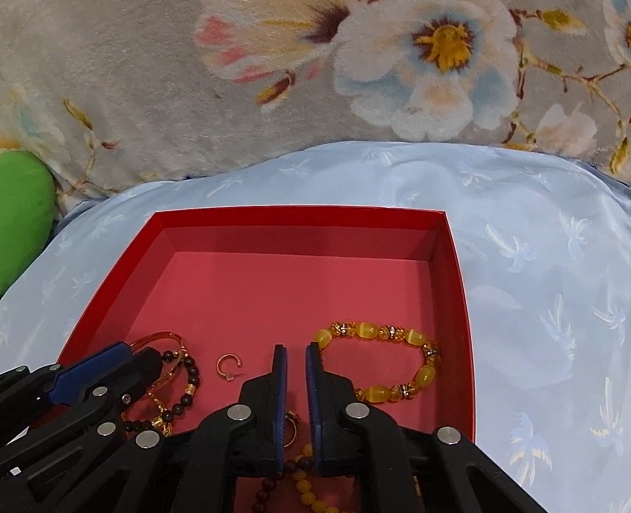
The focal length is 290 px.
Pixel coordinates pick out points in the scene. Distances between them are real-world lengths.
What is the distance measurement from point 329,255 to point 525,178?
0.22 m

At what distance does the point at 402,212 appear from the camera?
0.20 m

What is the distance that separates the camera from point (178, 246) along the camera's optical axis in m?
0.26

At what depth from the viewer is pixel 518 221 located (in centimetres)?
21.8

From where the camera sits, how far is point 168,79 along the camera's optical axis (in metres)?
0.28

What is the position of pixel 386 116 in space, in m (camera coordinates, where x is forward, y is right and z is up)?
(0.321, 0.087, 0.170)

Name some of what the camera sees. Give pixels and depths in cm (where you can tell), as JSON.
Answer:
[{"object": "small gold hoop earring", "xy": [229, 366]}, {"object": "red tray", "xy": [293, 228], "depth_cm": 22.4}, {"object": "yellow bead bracelet", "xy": [379, 362]}, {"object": "gold ring", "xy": [291, 426]}]

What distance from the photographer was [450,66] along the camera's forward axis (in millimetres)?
251

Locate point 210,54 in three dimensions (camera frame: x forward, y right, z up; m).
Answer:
(0.256, -0.110, 0.227)

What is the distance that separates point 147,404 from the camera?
0.508ft

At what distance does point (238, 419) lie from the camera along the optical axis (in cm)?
6.9

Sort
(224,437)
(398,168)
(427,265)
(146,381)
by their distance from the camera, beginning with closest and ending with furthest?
(224,437)
(146,381)
(427,265)
(398,168)

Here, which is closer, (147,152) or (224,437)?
(224,437)

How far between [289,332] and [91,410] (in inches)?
5.35

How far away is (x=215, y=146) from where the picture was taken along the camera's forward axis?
364 millimetres

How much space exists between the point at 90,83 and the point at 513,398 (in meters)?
0.53

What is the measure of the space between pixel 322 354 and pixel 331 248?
0.09m

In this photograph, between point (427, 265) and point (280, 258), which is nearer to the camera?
point (427, 265)
